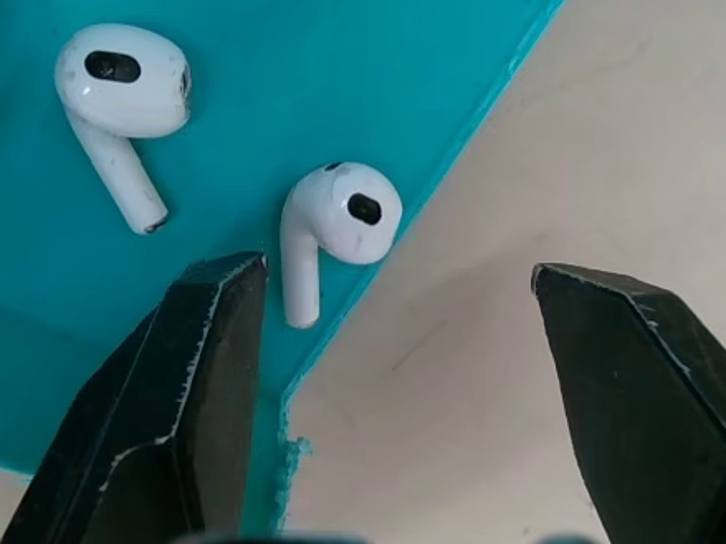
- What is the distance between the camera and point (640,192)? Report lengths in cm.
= 11.9
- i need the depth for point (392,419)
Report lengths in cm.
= 13.0
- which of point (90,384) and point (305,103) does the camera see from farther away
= point (305,103)
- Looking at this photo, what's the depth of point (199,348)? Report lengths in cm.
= 7.0
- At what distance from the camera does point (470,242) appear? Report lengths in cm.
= 11.6
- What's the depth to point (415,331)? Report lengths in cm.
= 12.3
